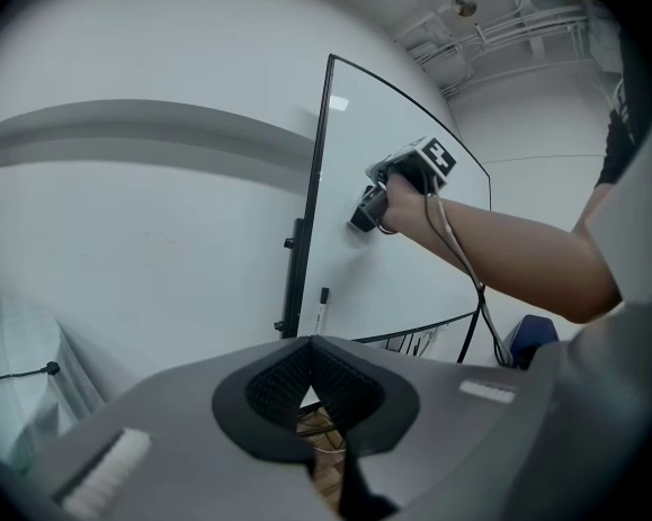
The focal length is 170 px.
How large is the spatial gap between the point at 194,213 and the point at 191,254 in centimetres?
14.7

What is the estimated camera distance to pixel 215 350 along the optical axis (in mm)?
573

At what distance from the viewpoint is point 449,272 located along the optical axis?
661mm

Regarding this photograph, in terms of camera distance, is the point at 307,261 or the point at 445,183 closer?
the point at 445,183

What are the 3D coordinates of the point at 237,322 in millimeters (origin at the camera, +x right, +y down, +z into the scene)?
(-354, 253, 610)

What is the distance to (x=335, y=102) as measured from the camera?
0.363 m

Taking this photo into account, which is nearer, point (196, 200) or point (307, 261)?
point (307, 261)

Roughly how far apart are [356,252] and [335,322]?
194mm

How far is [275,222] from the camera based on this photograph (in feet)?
2.128

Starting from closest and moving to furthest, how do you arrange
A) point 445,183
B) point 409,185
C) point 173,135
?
point 445,183 < point 409,185 < point 173,135

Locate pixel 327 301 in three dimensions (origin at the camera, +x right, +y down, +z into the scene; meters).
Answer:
(0.003, 0.102, 0.422)

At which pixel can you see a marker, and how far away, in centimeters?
[322,304], 41.2 centimeters

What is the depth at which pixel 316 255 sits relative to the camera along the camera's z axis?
0.397m

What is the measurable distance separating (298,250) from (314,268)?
0.195ft

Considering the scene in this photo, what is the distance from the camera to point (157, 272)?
1.402ft

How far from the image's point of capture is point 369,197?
27.7cm

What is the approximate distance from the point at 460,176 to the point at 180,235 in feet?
3.908

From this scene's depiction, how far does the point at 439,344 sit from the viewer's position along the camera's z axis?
135.6 centimetres
